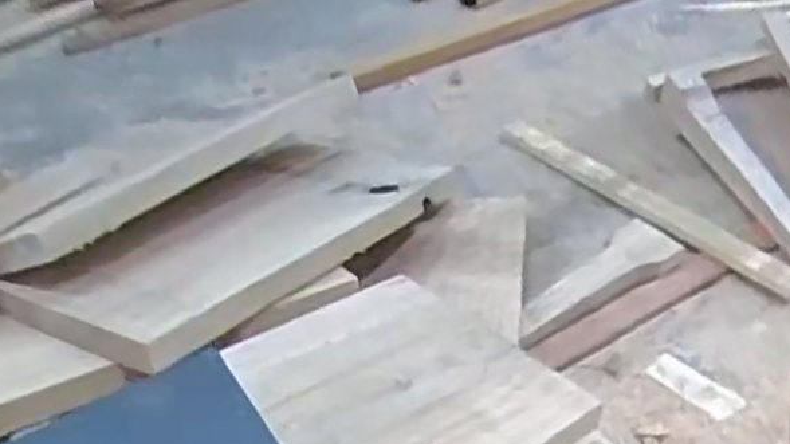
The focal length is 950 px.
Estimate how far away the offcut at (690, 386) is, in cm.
128.8
